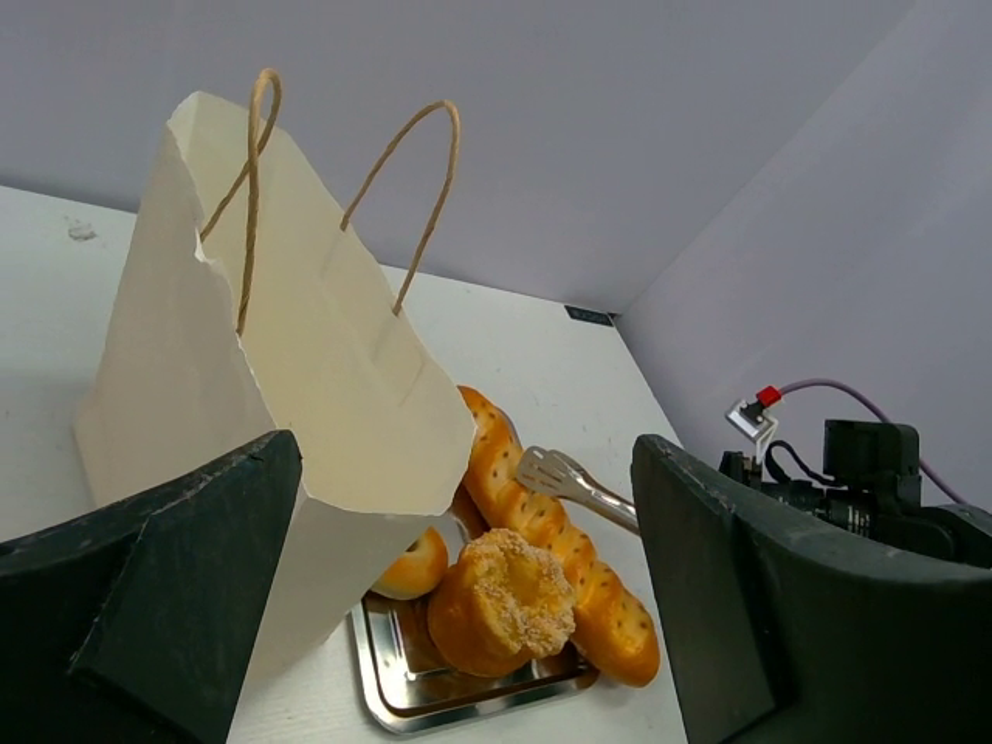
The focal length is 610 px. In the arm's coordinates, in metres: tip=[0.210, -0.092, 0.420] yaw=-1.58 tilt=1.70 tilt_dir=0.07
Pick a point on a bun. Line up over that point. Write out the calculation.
Bun: pixel (419, 569)
Where the gripper would land: below the picture
Gap right in the picture ≈ 0.146 m
Gap up in the picture ≈ 0.190 m
Picture right, in the arm's axes = (cos(yaw), sin(yaw)) = (cos(-1.58), sin(-1.58)) = (-0.009, -1.000)
Picture up, in the arm's axes = (-sin(yaw), cos(yaw)) = (1.000, -0.009)
Move = gap right × picture right + gap up × picture up = 0.146 × (-0.009, -1.000) + 0.190 × (1.000, -0.009) = (0.189, -0.148) m
Target = tip + move = (0.210, -0.092) + (0.189, -0.148) = (0.399, -0.240) m
Length of the move = √(0.189² + (-0.148)²) = 0.240 m
Lined up already (within 0.02 m)? 0.240 ≥ 0.02, so no
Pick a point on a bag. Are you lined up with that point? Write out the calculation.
Bag: pixel (315, 355)
Where the gripper would land: below the picture
Gap right in the picture ≈ -0.019 m
Gap up in the picture ≈ 0.208 m
Picture right, in the arm's axes = (cos(yaw), sin(yaw)) = (cos(-1.58), sin(-1.58)) = (-0.009, -1.000)
Picture up, in the arm's axes = (-sin(yaw), cos(yaw)) = (1.000, -0.009)
Move = gap right × picture right + gap up × picture up = -0.019 × (-0.009, -1.000) + 0.208 × (1.000, -0.009) = (0.208, 0.017) m
Target = tip + move = (0.210, -0.092) + (0.208, 0.017) = (0.418, -0.075) m
Length of the move = √(0.208² + 0.017²) = 0.209 m
Lined up (within 0.02 m)? 0.209 ≥ 0.02, so no
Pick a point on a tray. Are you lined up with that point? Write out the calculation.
Tray: pixel (414, 696)
Where the gripper would land: below the picture
Gap right in the picture ≈ 0.171 m
Gap up in the picture ≈ 0.098 m
Picture right, in the arm's axes = (cos(yaw), sin(yaw)) = (cos(-1.58), sin(-1.58)) = (-0.009, -1.000)
Picture up, in the arm's axes = (-sin(yaw), cos(yaw)) = (1.000, -0.009)
Move = gap right × picture right + gap up × picture up = 0.171 × (-0.009, -1.000) + 0.098 × (1.000, -0.009) = (0.096, -0.172) m
Target = tip + move = (0.210, -0.092) + (0.096, -0.172) = (0.306, -0.264) m
Length of the move = √(0.096² + (-0.172)²) = 0.197 m
Lined up (within 0.02 m)? 0.197 ≥ 0.02, so no
